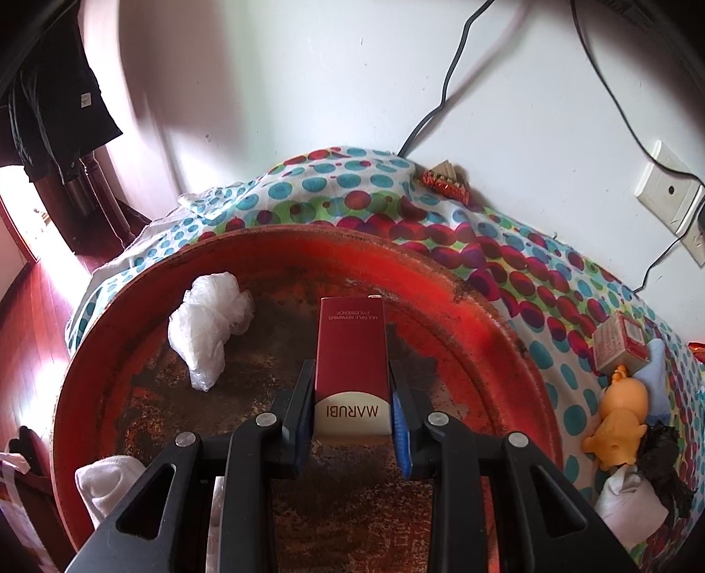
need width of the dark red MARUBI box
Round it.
3 cm
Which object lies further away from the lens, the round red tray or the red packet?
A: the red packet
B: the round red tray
A: the red packet
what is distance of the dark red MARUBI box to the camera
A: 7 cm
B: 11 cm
B: 11 cm
